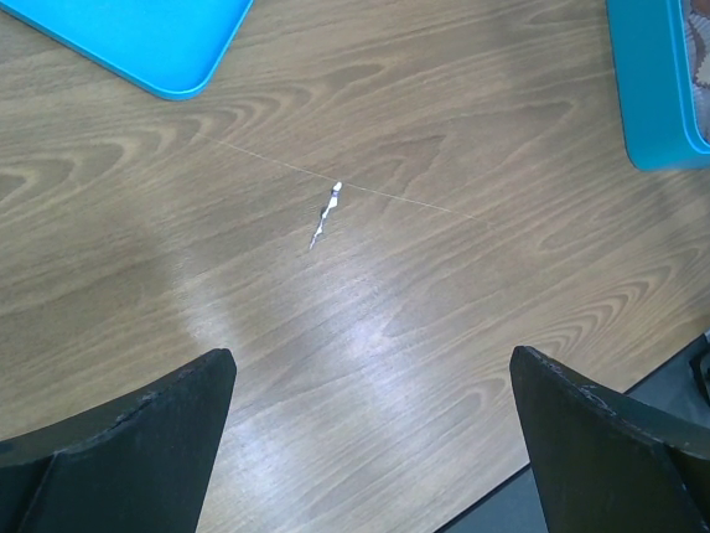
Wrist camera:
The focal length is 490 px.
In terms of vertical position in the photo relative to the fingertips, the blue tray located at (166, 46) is further up.
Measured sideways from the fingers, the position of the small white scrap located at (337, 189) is 2 cm left.
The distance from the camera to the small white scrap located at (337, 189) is 31 cm.
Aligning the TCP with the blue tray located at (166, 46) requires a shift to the left.
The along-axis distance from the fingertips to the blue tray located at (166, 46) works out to 20 cm.
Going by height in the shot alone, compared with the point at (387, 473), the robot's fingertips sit higher.
